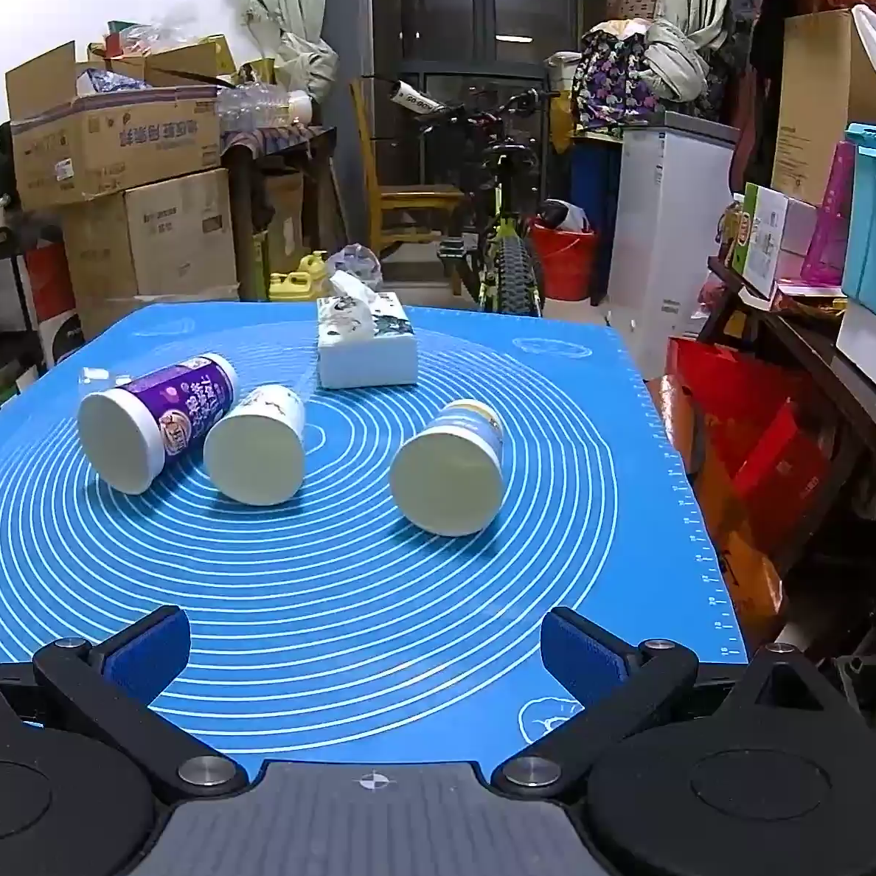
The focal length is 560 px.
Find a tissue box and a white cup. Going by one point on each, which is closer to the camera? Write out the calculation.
Tissue box: at (369, 339), depth ~ 48.8 cm
White cup: at (258, 446), depth ~ 35.6 cm
Compare the depths: 35.6 < 48.8
Closer: white cup
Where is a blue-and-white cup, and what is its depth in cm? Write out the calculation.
Location: (453, 468)
Edges: (389, 471), (501, 466)
Apparent size = sqrt((501 - 389)**2 + (471 - 466)**2) = 112 px
Physical size ~ 6.8 cm
Depth = focal length * physical size / apparent size = 560 * 6.8 / 112 = 34.0 cm
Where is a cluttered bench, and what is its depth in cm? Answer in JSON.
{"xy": [818, 350], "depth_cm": 61.5}
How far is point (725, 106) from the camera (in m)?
1.411
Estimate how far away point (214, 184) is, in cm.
124.5
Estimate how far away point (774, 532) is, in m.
0.737
